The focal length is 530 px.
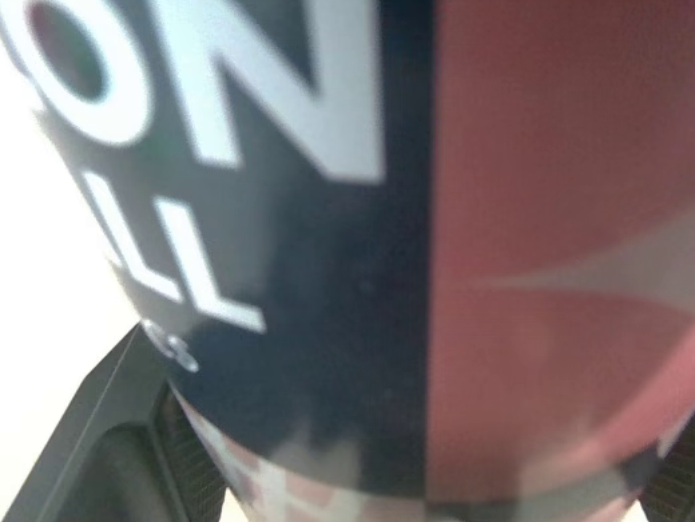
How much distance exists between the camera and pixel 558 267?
39mm

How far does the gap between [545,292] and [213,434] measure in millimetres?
40

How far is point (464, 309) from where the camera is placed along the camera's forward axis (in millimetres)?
41

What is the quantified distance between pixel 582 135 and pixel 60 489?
61 mm

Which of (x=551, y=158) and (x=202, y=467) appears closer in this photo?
(x=551, y=158)

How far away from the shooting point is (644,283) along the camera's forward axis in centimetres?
4.2

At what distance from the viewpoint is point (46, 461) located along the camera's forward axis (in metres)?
0.058

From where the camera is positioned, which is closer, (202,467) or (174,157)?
(174,157)

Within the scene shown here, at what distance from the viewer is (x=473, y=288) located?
1.58 inches

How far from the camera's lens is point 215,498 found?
2.78 inches

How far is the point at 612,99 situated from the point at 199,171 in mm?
30

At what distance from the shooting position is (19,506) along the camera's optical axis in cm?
5.6

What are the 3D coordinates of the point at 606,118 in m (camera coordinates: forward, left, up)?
(0.034, -0.017, 0.009)

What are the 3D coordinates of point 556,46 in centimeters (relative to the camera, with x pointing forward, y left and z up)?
(3.1, -1.3, 1.3)

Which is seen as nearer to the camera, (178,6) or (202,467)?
(178,6)

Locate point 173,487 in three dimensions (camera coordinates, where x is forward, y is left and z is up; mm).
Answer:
(65, 21, -28)

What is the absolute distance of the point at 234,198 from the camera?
4.1 cm

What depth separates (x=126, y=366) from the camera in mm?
64

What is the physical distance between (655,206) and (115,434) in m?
0.059
